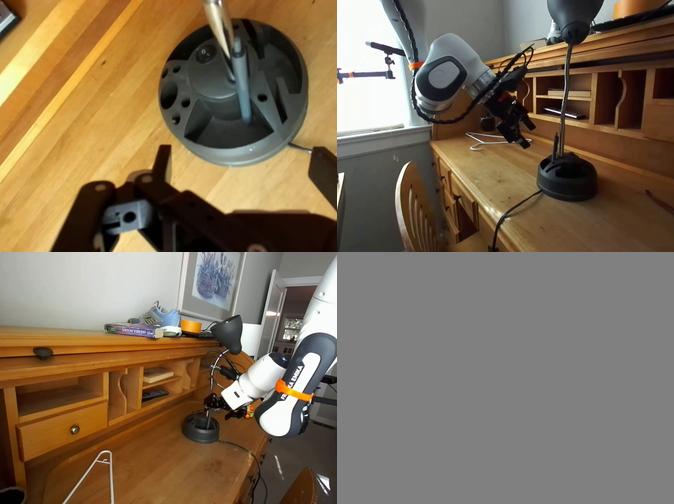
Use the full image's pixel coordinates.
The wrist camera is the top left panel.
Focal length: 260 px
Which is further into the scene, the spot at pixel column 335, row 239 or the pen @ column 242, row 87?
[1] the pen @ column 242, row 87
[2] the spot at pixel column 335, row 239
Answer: 1
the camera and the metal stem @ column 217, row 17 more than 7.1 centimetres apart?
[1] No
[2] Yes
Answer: 2
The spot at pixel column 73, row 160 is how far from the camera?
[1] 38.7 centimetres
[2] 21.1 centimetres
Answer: 1
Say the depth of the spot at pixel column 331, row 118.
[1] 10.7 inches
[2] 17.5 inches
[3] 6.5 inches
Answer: 1
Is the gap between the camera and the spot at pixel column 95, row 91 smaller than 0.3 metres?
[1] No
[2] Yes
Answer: 1
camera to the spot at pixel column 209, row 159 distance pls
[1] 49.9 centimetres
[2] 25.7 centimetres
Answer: 2
